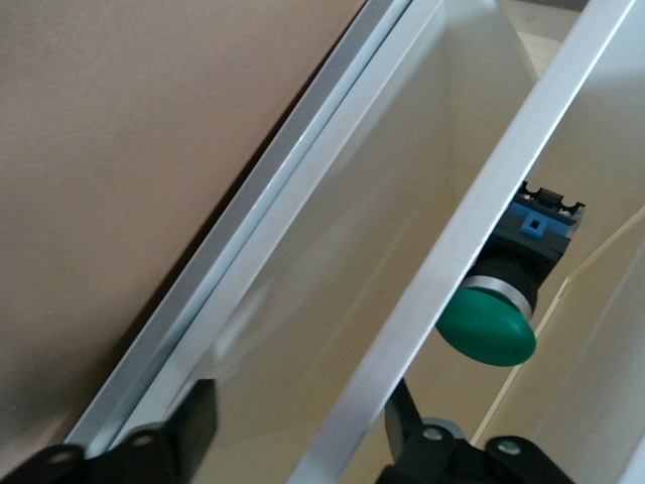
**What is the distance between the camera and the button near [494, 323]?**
15.2 cm

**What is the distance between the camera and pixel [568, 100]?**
12.4 cm

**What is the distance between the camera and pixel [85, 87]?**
9.5 cm

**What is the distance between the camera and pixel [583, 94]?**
17.3 cm

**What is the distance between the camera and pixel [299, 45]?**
14.3 cm

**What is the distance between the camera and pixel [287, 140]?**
14.9 cm

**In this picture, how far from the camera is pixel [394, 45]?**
15.2 cm

